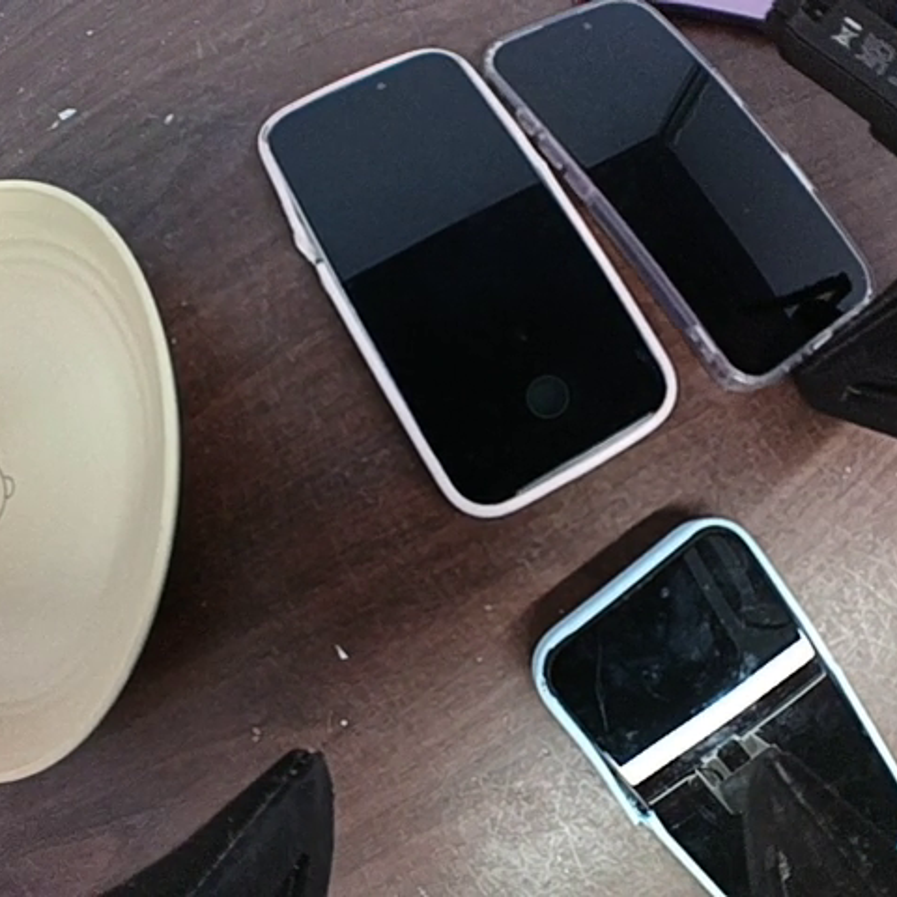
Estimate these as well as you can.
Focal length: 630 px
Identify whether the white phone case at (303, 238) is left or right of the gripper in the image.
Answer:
Left
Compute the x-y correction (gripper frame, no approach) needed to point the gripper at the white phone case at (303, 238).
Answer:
Left by 7.2 centimetres; up by 7.8 centimetres
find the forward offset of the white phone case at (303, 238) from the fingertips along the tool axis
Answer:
12.3 centimetres
